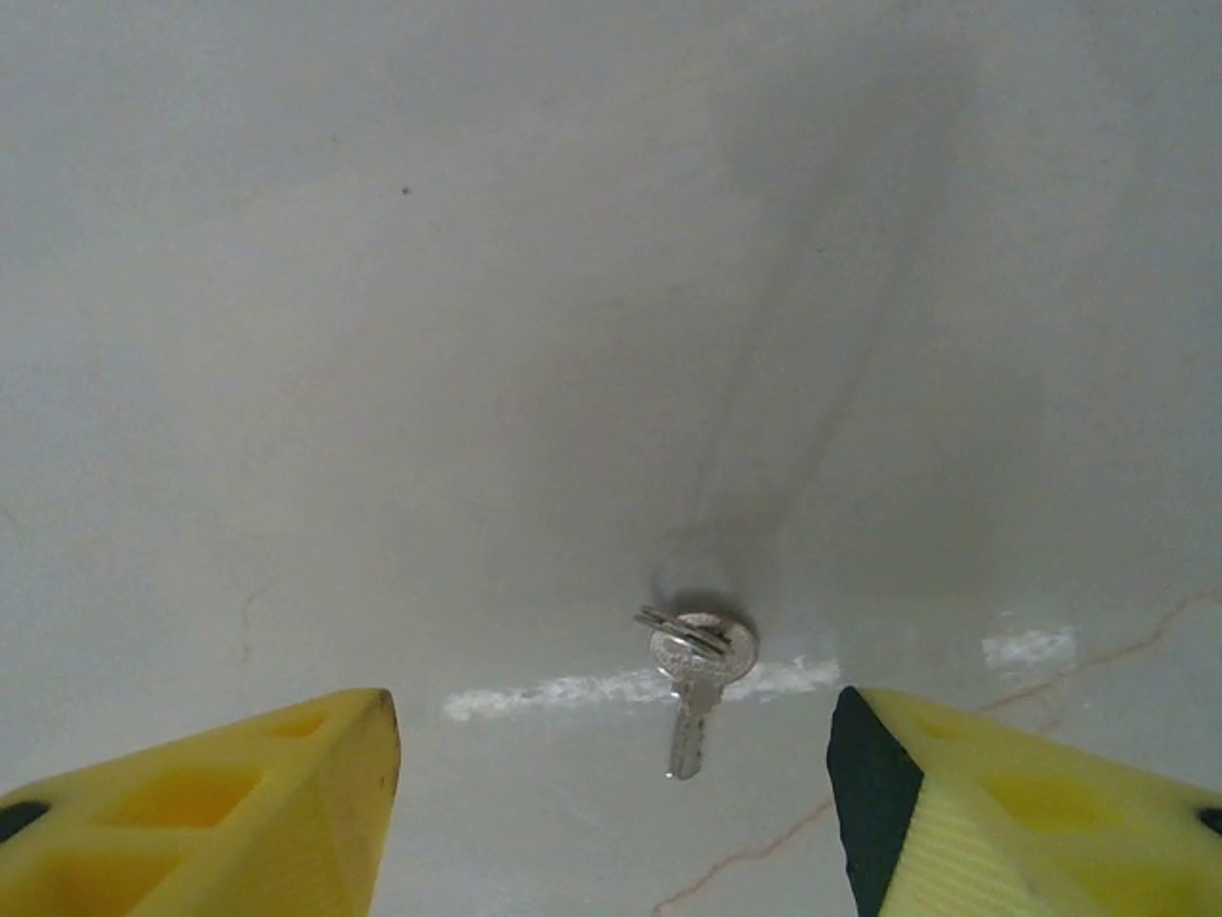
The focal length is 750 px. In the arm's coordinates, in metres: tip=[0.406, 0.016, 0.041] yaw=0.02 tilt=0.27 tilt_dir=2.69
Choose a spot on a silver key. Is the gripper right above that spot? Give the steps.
Silver key: at (690, 673)
Spot straight below the gripper: (655, 623)
Gap right in the picture ≈ 0.005 m
Gap up in the picture ≈ -0.008 m
Picture right, in the arm's axes = (cos(yaw), sin(yaw)) = (cos(0.02), sin(0.02)) = (1.000, 0.020)
Picture up, in the arm's axes = (-sin(yaw), cos(yaw)) = (-0.020, 1.000)
Move = gap right × picture right + gap up × picture up = 0.005 × (1.000, 0.020) + (-0.008) × (-0.020, 1.000) = (0.005, -0.008) m
New position = tip + move = (0.406, 0.016) + (0.005, -0.008) = (0.411, 0.008) m
Distance to move = √(0.005² + (-0.008)²) = 0.009 m
Lined up (within 0.02 m)? 0.009 < 0.02, so yes
